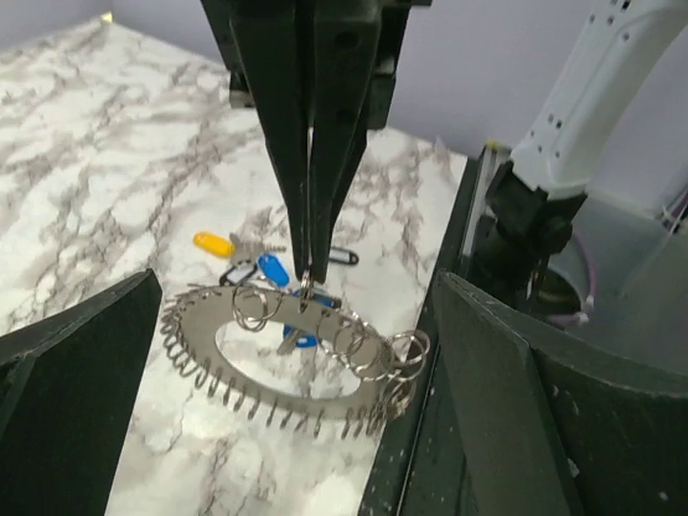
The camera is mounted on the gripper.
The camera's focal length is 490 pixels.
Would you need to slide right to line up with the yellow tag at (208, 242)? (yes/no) No.
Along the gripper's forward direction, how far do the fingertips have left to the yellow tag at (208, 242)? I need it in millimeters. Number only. 240
